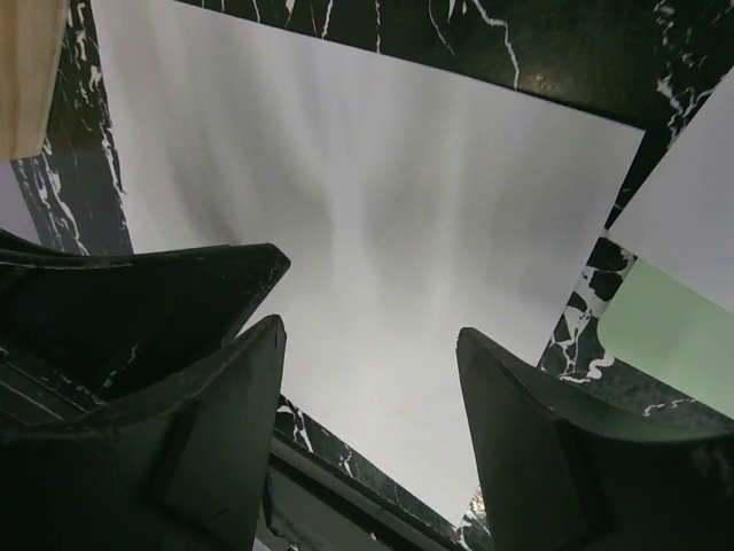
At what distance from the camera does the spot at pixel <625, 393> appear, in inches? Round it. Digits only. 6
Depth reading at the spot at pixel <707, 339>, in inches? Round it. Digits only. 5
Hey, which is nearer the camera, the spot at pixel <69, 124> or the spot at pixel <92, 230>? spot at pixel <69, 124>
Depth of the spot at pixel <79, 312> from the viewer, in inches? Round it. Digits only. 6
